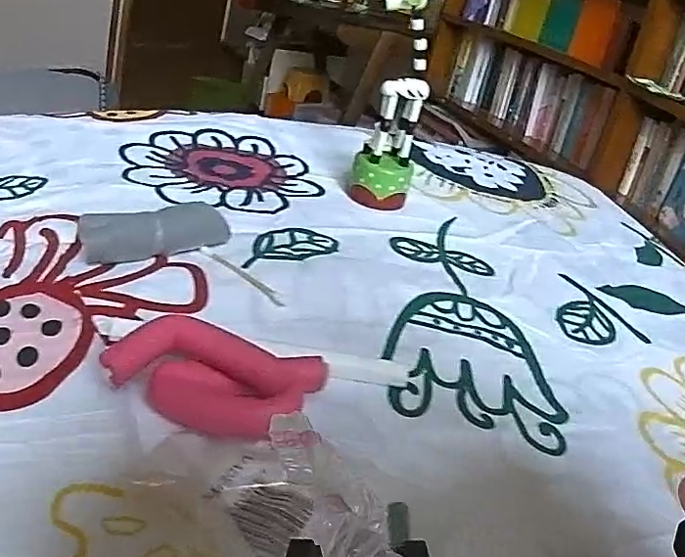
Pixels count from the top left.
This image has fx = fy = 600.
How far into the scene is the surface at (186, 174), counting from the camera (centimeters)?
~42.3 cm
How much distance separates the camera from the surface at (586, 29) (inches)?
~52.5 in
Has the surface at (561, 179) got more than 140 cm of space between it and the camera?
no
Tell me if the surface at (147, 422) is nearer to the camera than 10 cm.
no
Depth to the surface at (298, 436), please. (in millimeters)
~160 mm
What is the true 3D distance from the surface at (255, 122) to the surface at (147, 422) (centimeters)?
~37.8 cm
